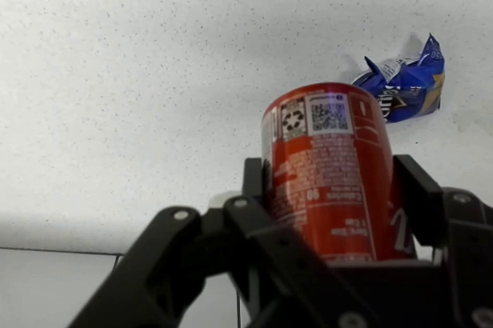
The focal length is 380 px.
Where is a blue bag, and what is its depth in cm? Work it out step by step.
Location: (406, 84)
Endpoints: (394, 60), (413, 116)
Size in the image = √((413 − 394)² + (116 − 60)²) = 59 px
Real size ≈ 7.1 cm
Distance = focal length × real size / size in the image = 380 × 7.1 / 59 = 45.7 cm
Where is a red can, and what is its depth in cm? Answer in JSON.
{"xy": [327, 158], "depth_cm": 14.2}
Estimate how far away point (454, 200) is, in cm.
11.7
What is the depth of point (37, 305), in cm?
54.3
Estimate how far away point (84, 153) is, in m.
0.52
